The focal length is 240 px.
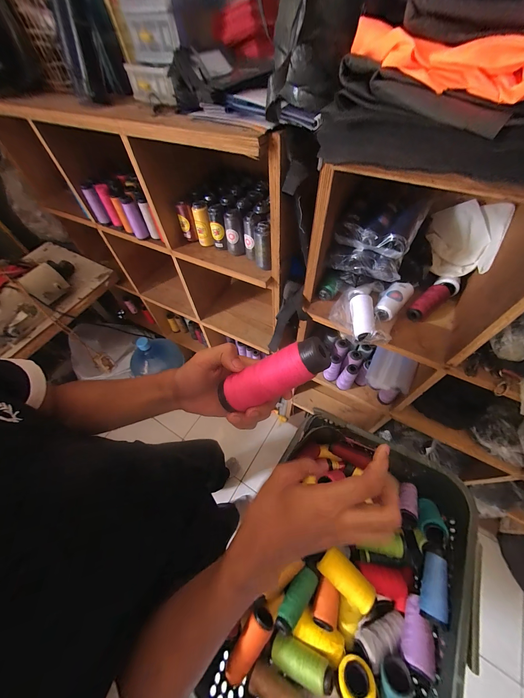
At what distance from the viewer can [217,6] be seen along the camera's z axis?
422mm

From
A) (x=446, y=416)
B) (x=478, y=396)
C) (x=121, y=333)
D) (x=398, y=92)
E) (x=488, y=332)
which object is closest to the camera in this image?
(x=398, y=92)

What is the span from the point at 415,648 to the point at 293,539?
0.505 m

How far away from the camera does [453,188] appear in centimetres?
30.4

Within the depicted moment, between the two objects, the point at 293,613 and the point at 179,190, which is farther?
the point at 179,190

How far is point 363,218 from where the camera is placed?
50.2 cm

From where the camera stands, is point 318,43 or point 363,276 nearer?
point 318,43

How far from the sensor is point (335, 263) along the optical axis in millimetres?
547

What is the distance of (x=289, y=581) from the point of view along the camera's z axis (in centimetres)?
48.2

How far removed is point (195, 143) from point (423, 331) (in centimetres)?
59.0

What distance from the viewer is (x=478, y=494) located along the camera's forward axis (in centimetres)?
85.4

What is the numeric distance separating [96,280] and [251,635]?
1216 mm

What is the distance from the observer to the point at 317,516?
0.653 ft

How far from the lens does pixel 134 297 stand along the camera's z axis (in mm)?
1306

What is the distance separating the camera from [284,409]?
54.59 inches

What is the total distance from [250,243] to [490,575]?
1569mm

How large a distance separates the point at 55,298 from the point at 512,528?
197.9 centimetres

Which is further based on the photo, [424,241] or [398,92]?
[424,241]

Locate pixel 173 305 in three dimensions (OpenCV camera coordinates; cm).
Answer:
(-37.1, -18.3, 101.6)

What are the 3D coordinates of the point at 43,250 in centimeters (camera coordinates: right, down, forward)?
(-103.0, -46.8, 114.2)

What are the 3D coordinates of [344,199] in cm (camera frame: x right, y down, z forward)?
(17.4, -31.4, 50.9)

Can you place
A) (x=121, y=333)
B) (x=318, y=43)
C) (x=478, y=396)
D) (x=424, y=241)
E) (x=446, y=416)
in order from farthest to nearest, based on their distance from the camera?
1. (x=121, y=333)
2. (x=446, y=416)
3. (x=478, y=396)
4. (x=424, y=241)
5. (x=318, y=43)

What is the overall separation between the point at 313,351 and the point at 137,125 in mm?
565
